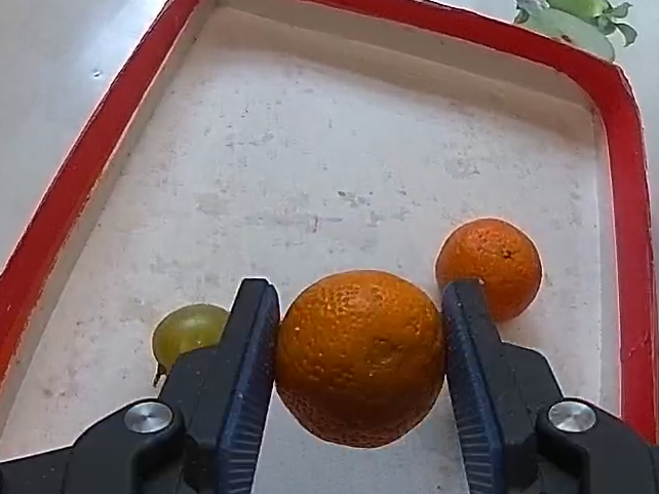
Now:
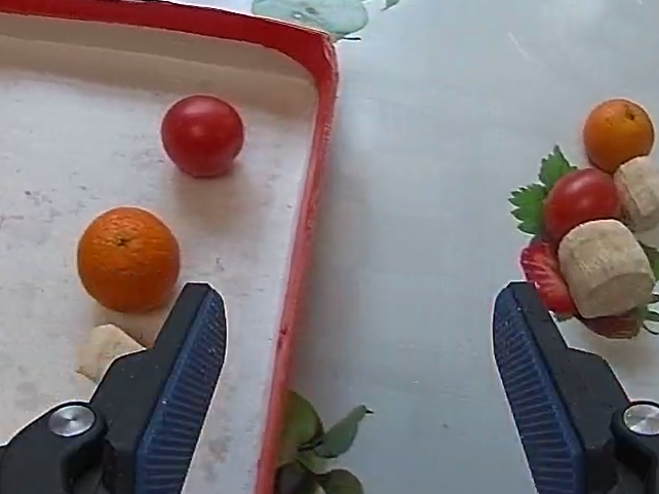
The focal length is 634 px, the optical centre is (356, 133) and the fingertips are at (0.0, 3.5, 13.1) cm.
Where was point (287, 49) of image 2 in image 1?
[575, 74]
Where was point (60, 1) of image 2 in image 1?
out of view
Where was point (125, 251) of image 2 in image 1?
[511, 263]
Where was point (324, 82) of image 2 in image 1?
[622, 112]
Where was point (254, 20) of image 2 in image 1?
[542, 39]
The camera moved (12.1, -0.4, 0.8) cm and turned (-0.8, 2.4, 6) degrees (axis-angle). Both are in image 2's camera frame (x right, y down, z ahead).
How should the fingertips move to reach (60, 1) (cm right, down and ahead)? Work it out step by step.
In image 1: out of view, so can't triangulate
Depth by eye: about 27.5 cm
Right of the camera: about -14.2 cm
Down from the camera: about -6.3 cm
From the fingertips = (right, down, depth) - fingertips = (-14.2, -6.3, 27.5) - (0.0, 3.5, 13.1) = (-14.2, -9.8, 14.4) cm
Would closing now pinch that exact spot? no
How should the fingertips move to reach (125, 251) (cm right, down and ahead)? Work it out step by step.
In image 1: (511, 263)
Lens distortion: large, but it has little effect on this depth
With the camera's turn undone = (511, 263) rotated by (0.8, -2.4, -6) degrees = (495, 237)
Parallax in x = 495 - 125 = 370 px
Pixels from centre = 495 - 356 = 139 px
Depth = (focal length * move right - pixels from centre * move ahead) / parallax = (634 * 12.1 - 139 * 0.8) / 370 = (7671.4 - 111.2) / 370 = 7560.2 / 370 = 20.4 cm
Right of the camera: about -7.9 cm
Down from the camera: about 4.0 cm
From the fingertips = (right, down, depth) - fingertips = (-7.9, 4.0, 20.4) - (0.0, 3.5, 13.1) = (-7.9, 0.5, 7.3) cm
Would closing now pinch that exact spot? no
